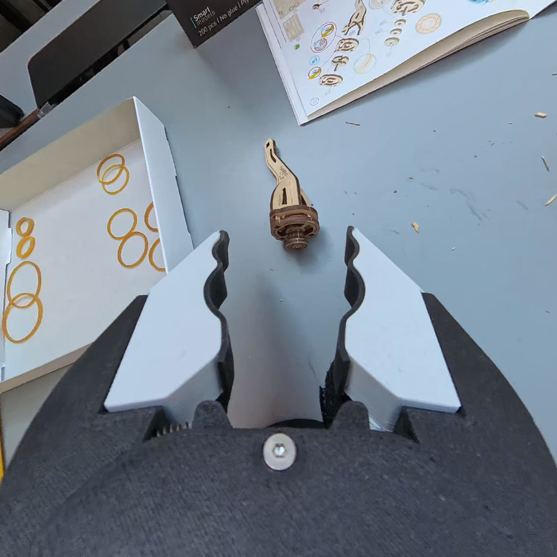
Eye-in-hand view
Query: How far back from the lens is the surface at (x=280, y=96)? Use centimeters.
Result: around 20.5 cm
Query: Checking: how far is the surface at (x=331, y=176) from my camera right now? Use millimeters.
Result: around 179 mm
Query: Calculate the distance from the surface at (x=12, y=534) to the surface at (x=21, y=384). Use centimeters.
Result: around 22.9 cm
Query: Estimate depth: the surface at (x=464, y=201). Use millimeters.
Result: around 150 mm
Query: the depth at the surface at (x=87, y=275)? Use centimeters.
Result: around 22.9 cm
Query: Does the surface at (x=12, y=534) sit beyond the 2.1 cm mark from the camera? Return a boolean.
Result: true
